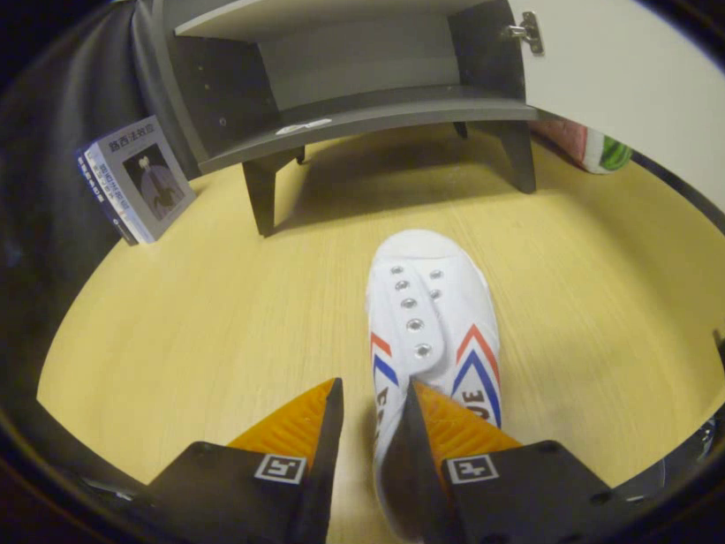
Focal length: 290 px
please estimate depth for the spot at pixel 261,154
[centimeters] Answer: about 24.1 cm
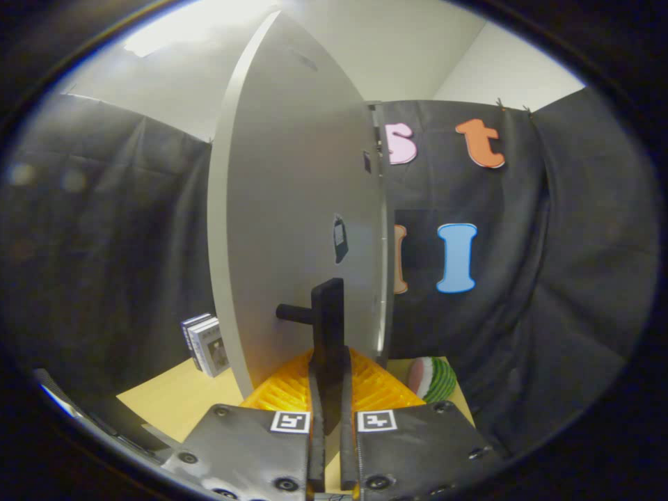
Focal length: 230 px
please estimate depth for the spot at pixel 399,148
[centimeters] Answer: about 78.6 cm
